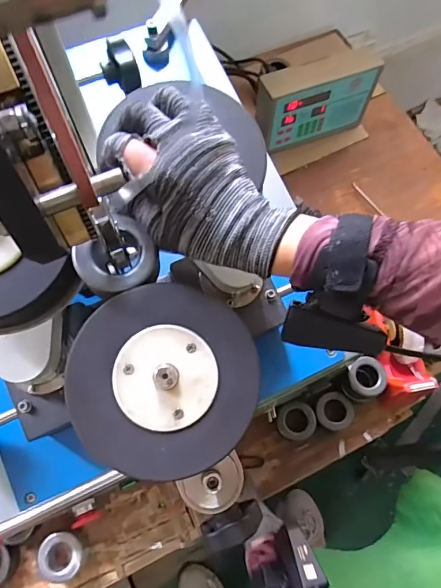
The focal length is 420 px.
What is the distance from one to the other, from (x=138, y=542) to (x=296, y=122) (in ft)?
2.513

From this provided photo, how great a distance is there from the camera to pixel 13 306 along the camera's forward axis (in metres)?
0.299

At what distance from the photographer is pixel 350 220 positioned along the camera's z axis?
266 mm

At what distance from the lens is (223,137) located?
0.286 m

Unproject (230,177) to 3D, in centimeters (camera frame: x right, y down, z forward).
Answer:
(0.7, -7.9, 28.3)

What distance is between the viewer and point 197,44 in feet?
2.004

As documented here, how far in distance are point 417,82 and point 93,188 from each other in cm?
152.8

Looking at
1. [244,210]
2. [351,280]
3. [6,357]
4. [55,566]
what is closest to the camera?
[351,280]

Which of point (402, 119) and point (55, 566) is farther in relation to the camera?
point (402, 119)

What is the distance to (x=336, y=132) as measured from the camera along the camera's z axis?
2.893ft

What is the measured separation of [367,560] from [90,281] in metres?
0.737

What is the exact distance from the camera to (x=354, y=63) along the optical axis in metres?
0.733

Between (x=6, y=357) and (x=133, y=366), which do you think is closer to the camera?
(x=133, y=366)

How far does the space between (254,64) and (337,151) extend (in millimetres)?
254

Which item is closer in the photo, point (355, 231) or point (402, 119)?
point (355, 231)

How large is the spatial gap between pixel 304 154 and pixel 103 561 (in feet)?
2.626

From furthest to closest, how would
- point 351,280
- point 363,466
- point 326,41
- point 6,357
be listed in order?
point 363,466 > point 326,41 > point 6,357 > point 351,280

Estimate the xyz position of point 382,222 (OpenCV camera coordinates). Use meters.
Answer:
(0.101, -0.045, 0.262)

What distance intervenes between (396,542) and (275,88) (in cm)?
83.2

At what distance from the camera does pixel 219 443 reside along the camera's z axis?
28.5cm

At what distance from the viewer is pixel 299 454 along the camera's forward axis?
664mm

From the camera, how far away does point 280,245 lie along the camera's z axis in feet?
0.899

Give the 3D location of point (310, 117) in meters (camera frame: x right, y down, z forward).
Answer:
(0.172, -0.339, 0.803)
